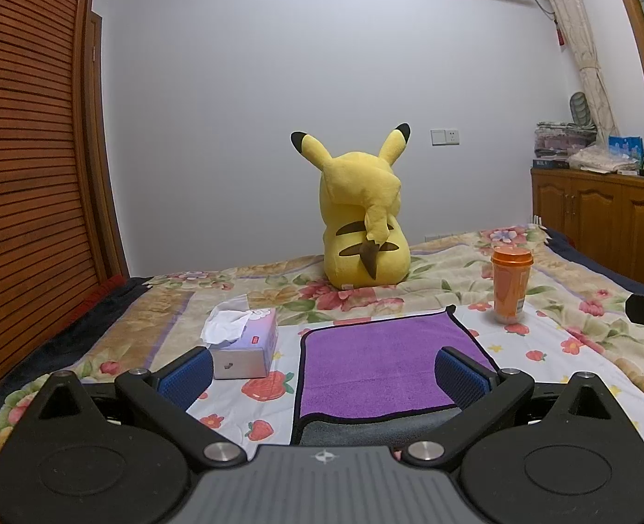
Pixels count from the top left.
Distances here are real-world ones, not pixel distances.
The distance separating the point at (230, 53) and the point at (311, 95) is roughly 53.8 centimetres.
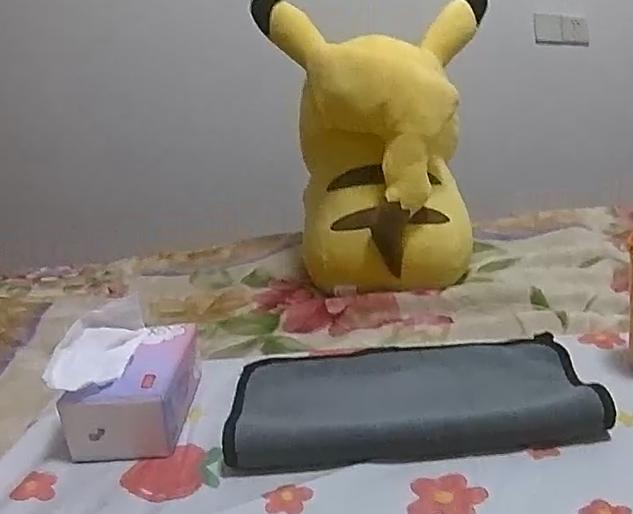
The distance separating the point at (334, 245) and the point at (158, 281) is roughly 33.8 centimetres.
